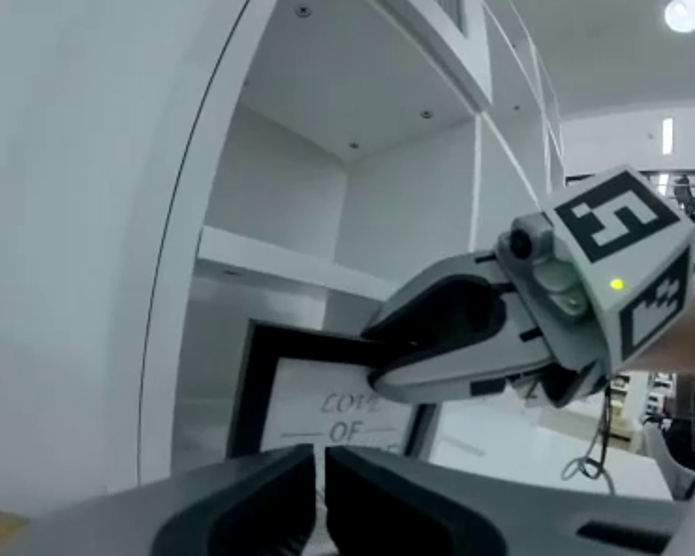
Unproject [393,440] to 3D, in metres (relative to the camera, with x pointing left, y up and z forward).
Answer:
(-0.035, -0.118, 0.186)

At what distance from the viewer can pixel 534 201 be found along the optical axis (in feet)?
1.648

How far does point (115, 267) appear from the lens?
97mm

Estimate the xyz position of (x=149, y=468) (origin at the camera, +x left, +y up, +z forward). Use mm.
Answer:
(94, -89, 98)

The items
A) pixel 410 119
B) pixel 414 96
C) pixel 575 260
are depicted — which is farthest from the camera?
pixel 410 119

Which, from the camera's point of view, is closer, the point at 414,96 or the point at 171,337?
the point at 171,337

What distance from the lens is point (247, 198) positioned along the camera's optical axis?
38.0cm

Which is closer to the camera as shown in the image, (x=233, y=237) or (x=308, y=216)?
(x=233, y=237)

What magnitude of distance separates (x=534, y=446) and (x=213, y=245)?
0.801 m

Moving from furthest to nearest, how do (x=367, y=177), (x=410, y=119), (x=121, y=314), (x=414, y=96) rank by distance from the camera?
(x=367, y=177), (x=410, y=119), (x=414, y=96), (x=121, y=314)

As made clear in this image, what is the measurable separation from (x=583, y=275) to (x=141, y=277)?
0.203 meters

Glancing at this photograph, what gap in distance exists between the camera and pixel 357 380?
16.5 centimetres

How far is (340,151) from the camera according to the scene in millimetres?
447

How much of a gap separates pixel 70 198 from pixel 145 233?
3.6 centimetres

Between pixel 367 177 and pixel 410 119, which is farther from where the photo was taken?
pixel 367 177

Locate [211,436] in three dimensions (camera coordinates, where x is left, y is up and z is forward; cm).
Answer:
(18.8, -21.8, 32.8)

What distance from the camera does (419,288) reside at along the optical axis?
196mm

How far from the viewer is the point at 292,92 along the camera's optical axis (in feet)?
1.063

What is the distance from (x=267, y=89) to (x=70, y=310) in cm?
34.2

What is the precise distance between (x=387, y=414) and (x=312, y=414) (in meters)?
0.059

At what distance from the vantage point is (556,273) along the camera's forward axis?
0.141 meters

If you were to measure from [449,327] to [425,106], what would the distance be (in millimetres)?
268

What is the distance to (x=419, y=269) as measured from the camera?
0.335 meters
